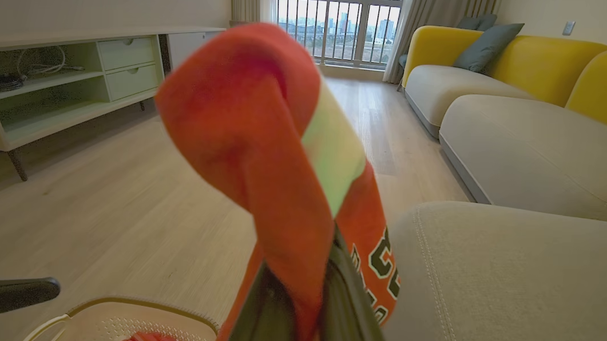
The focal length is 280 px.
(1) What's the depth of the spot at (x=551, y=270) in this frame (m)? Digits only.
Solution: 0.339
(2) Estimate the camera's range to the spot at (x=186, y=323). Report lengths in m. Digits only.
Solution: 0.502
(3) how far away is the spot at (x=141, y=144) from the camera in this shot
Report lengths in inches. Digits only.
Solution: 58.1
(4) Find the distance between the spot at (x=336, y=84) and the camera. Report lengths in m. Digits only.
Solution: 3.201
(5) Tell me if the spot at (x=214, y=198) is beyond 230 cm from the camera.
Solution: no
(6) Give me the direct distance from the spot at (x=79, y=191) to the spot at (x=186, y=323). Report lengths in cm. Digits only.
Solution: 90.0
